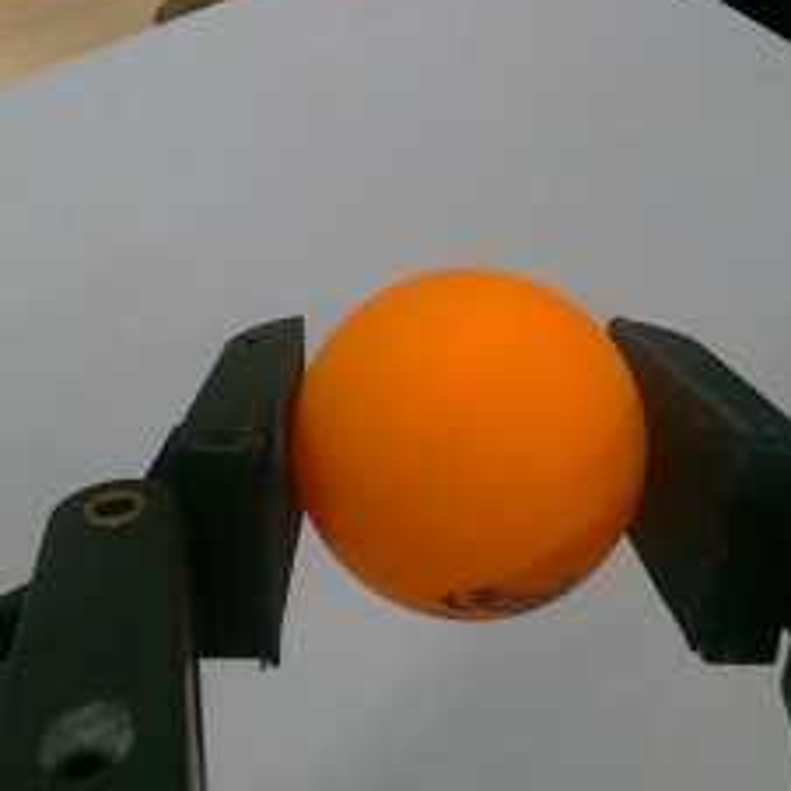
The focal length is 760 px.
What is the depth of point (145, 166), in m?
0.299
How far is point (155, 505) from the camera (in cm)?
7.3
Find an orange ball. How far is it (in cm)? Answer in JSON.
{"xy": [467, 446], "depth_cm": 8.0}
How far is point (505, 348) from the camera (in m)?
0.084
